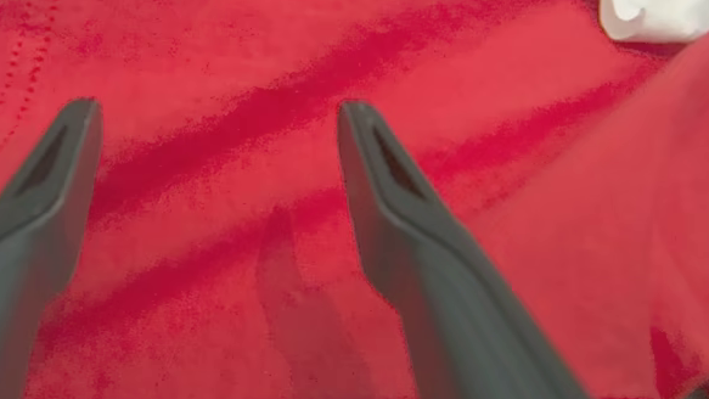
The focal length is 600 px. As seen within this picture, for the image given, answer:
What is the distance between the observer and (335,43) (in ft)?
0.525

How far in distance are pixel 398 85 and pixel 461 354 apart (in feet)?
0.358

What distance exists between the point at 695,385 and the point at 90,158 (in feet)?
0.465

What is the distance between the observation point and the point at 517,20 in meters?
0.203

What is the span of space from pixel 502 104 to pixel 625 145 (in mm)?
33

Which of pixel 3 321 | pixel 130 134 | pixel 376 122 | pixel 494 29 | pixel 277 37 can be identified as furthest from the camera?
pixel 494 29

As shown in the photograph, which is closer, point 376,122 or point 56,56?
point 376,122

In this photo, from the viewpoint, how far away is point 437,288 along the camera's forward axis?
3.10 inches

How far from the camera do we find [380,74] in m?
0.170

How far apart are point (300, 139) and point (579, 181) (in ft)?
0.242

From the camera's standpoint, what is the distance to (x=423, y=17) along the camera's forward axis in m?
0.179

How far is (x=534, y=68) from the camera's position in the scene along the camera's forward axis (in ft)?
0.640

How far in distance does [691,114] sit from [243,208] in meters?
0.146

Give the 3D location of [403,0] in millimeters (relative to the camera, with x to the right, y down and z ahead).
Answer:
(15, -57, 174)

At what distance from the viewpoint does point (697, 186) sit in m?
0.198

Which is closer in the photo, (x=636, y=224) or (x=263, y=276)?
(x=263, y=276)

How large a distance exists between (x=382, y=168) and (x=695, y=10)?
0.182 metres

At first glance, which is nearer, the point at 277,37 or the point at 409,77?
the point at 277,37

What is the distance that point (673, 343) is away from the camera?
0.163 metres

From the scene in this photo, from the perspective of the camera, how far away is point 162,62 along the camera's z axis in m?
0.138

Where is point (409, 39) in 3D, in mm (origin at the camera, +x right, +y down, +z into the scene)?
(16, -46, 177)

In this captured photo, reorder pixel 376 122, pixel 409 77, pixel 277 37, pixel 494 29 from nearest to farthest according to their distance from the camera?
pixel 376 122, pixel 277 37, pixel 409 77, pixel 494 29

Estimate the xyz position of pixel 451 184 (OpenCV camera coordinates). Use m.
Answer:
(0.024, -0.005, 0.167)
